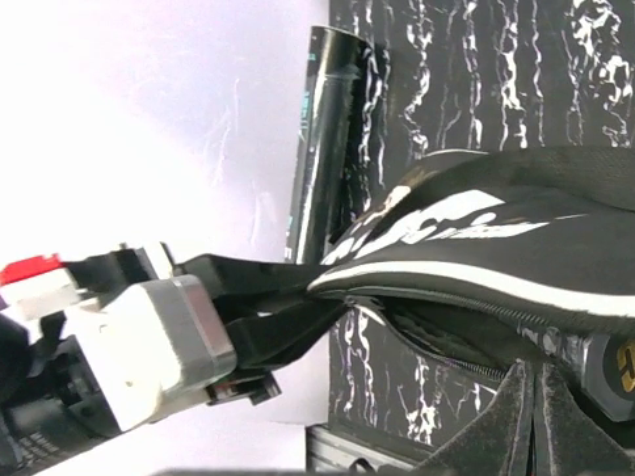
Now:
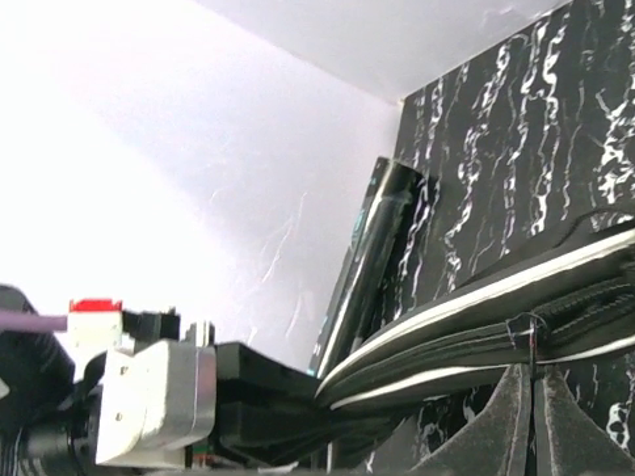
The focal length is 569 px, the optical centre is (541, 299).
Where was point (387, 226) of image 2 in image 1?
[338, 108]
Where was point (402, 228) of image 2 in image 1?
[354, 109]
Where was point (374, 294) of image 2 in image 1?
[338, 186]
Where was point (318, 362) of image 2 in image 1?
[292, 260]
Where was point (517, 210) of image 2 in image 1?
[482, 73]
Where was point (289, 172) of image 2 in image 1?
[213, 57]
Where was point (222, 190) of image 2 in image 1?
[140, 87]
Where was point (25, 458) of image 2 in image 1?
moved
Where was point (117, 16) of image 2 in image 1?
out of view
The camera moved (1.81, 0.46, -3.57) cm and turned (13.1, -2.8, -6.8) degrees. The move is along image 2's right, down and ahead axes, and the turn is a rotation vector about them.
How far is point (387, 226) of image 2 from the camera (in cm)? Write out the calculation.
Same point in image 1: (338, 108)
Lens distortion: small
With the camera's turn undone = (338, 108) rotated by (-13.1, 2.8, 6.8) degrees = (393, 227)
Disparity in x = 393 - 387 = 6 px, too small to triangulate
Depth: about 86.0 cm
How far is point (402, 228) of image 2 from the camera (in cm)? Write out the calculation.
Same point in image 1: (354, 109)
Lens distortion: small
With the camera's turn undone = (354, 109) rotated by (-13.1, 2.8, 6.8) degrees = (408, 229)
Disparity in x = 408 - 402 = 6 px, too small to triangulate
Depth: about 89.0 cm
